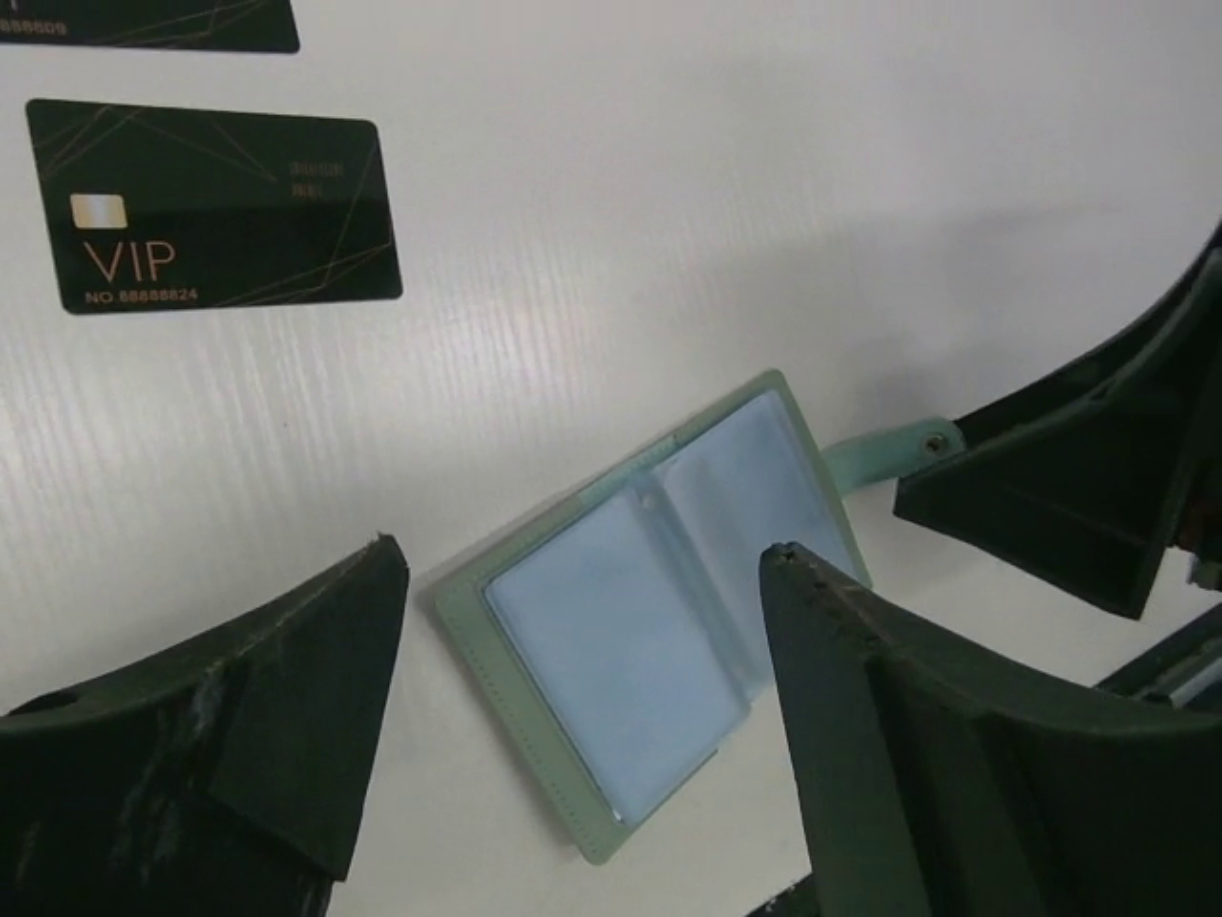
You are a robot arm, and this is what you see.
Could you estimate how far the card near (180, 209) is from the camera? approximately 197 millimeters
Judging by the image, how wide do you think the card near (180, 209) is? approximately 54 millimeters
